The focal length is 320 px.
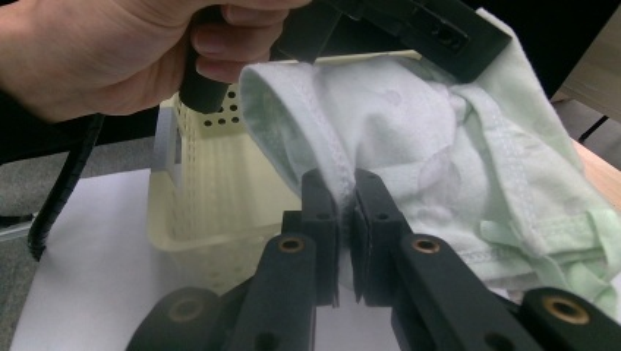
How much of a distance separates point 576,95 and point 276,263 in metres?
1.619

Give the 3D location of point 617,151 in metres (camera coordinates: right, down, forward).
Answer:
(1.356, -0.104, 1.397)

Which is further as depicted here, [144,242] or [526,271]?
[144,242]

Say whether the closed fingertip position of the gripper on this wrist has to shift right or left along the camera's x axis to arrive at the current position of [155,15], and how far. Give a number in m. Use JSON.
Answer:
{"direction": "left", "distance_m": 0.065}

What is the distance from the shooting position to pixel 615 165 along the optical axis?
1.330 metres

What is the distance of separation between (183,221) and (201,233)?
0.054 metres

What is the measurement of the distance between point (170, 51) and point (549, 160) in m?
0.160

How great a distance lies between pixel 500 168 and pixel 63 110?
18.9 cm

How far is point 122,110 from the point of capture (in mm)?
159

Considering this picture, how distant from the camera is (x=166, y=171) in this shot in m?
0.207

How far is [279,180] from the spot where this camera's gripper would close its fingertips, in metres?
0.206

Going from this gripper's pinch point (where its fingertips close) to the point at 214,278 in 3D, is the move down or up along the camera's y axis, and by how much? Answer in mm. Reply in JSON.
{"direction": "down", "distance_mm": 61}

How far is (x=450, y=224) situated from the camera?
4.02 inches

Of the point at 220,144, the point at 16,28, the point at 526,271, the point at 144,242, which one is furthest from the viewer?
the point at 220,144

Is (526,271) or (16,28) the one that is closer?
(526,271)

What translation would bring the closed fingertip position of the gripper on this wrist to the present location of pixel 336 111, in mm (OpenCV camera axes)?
(1, -29, 3)

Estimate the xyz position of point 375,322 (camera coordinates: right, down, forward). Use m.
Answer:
(0.047, 0.105, 0.225)

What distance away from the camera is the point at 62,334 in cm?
21.6

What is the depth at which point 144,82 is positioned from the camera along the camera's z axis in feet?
0.501

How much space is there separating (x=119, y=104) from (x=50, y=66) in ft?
0.099

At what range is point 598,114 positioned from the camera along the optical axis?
158.1 centimetres

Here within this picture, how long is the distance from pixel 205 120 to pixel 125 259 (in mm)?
158

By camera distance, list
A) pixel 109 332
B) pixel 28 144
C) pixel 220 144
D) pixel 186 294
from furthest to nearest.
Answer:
pixel 220 144 > pixel 109 332 > pixel 28 144 > pixel 186 294

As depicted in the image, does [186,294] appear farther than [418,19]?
No

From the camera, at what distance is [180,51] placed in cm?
15.3

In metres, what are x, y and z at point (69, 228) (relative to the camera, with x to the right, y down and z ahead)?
(-0.210, 0.047, 0.276)

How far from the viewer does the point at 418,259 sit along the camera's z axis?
2.48 inches
